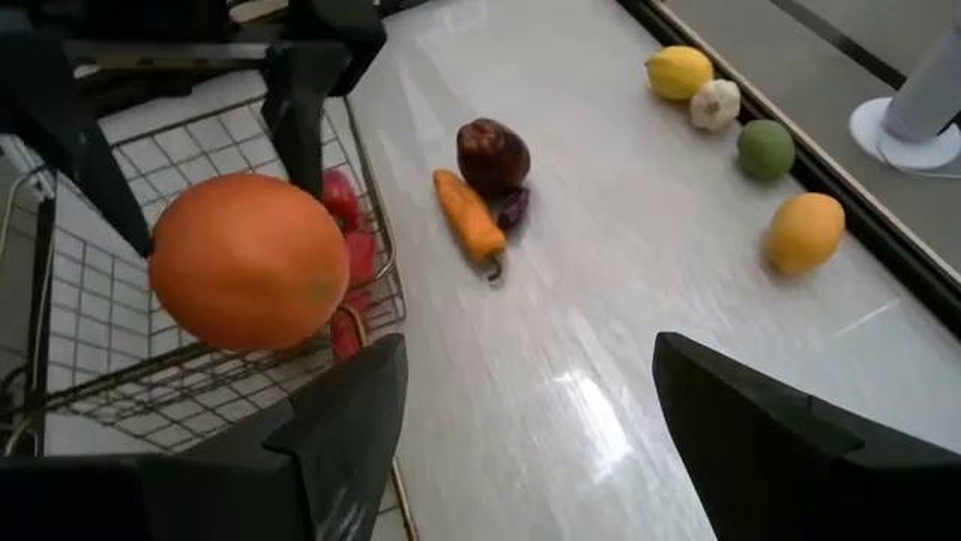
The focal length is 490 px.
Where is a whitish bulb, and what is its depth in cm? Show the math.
Pixel: (715, 102)
Endpoints: (714, 80), (714, 129)
Apparent size = 129 − 80 = 49 px
Real size ≈ 4.9 cm
Depth = focal length × real size ÷ apparent size = 490 × 4.9 ÷ 49 = 49.0 cm
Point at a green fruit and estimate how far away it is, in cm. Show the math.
Pixel: (766, 143)
Endpoints: (766, 120), (766, 179)
Apparent size = 179 − 120 = 59 px
Real size ≈ 5.6 cm
Depth = focal length × real size ÷ apparent size = 490 × 5.6 ÷ 59 = 46.5 cm
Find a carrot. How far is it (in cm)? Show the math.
Pixel: (482, 239)
Endpoints: (455, 230), (488, 210)
Apparent size = √((488 − 455)² + (230 − 210)²) = 39 px
Real size ≈ 3.7 cm
Depth = focal length × real size ÷ apparent size = 490 × 3.7 ÷ 39 = 46.5 cm
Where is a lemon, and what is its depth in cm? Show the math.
Pixel: (679, 66)
Endpoints: (659, 51), (696, 91)
Apparent size = √((696 − 659)² + (91 − 51)²) = 54 px
Real size ≈ 5.9 cm
Depth = focal length × real size ÷ apparent size = 490 × 5.9 ÷ 54 = 53.5 cm
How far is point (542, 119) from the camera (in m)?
0.554
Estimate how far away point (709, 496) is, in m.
0.085
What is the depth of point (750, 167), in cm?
47.2
